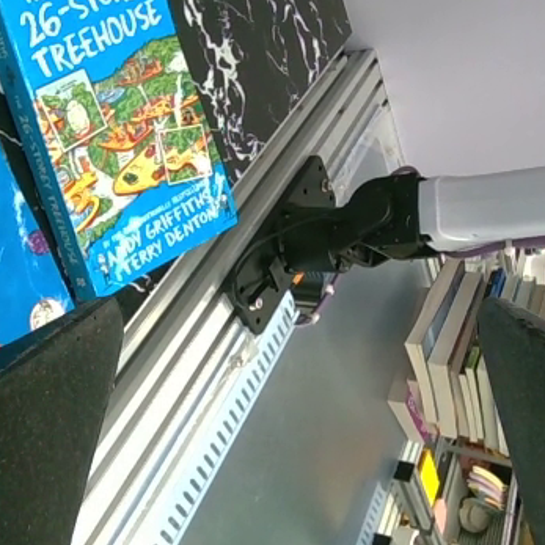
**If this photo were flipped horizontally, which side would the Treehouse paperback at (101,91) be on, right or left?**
right

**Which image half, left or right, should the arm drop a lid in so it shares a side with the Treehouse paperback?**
left

